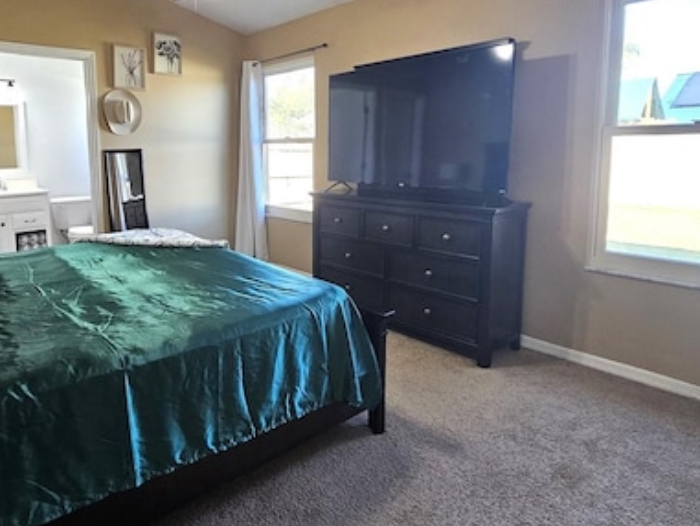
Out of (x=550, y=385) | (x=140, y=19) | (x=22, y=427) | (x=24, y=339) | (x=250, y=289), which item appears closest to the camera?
(x=22, y=427)

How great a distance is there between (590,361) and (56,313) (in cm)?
291

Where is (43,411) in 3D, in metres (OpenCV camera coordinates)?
(-0.86, 0.41, 1.31)

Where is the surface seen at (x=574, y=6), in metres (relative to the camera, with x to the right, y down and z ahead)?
(1.25, -1.47, 2.91)

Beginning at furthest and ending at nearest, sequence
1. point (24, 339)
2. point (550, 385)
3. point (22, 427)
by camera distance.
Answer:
point (550, 385) > point (24, 339) > point (22, 427)

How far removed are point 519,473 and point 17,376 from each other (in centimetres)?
189

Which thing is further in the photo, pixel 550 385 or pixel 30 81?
pixel 30 81

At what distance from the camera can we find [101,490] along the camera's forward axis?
1.44 meters

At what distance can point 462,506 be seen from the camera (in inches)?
78.5

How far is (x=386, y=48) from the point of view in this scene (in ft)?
12.3

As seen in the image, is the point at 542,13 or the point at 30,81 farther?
the point at 30,81

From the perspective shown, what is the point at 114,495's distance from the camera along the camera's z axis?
153 cm

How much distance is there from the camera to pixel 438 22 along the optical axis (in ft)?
11.3

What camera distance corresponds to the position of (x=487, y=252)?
3025 millimetres

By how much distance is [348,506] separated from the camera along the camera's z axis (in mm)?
1931

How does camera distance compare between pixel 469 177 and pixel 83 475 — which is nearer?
pixel 83 475

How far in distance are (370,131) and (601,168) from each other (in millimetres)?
1467

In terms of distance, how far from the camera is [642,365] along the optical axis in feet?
10.0

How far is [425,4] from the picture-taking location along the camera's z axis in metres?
3.48

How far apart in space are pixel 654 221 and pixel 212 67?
3.85 metres

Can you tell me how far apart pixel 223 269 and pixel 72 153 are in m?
3.73

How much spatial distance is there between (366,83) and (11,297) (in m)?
2.71

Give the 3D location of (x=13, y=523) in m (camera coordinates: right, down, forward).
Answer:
(-0.91, 0.70, 1.29)
